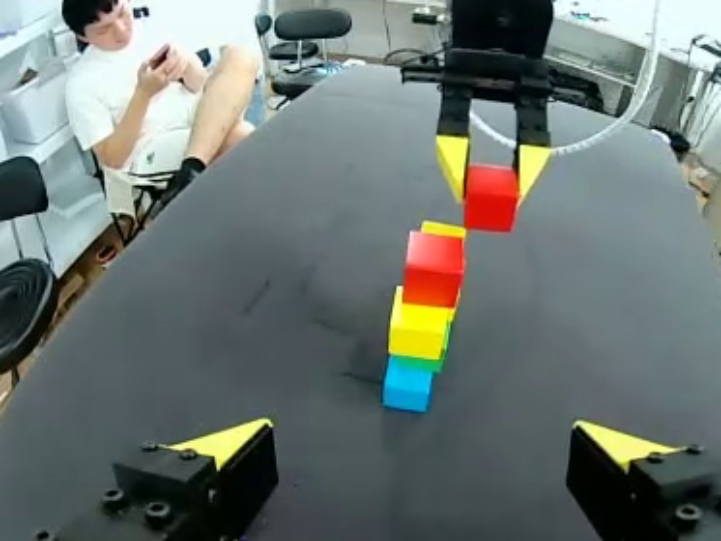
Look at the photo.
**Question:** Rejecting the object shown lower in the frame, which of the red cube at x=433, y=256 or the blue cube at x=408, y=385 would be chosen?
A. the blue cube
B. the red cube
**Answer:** B

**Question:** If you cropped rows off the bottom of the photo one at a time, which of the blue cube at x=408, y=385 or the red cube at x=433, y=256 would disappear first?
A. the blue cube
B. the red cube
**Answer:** A

